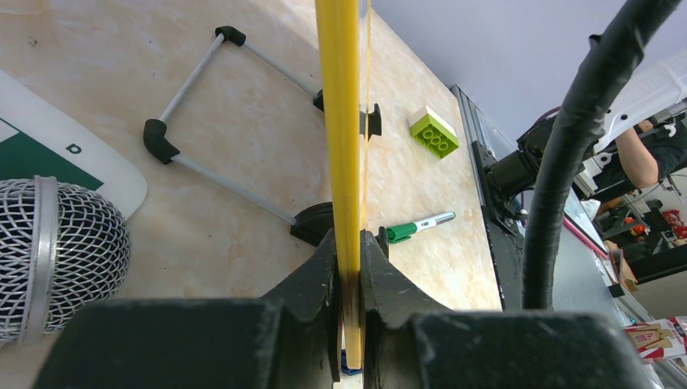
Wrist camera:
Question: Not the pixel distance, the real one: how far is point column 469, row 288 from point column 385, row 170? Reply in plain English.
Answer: 14.9cm

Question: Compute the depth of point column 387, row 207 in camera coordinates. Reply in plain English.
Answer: Roughly 32.9cm from the viewpoint.

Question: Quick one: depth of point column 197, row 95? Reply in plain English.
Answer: 23.2cm.

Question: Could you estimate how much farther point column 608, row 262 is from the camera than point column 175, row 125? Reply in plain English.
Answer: Just about 76.3cm.

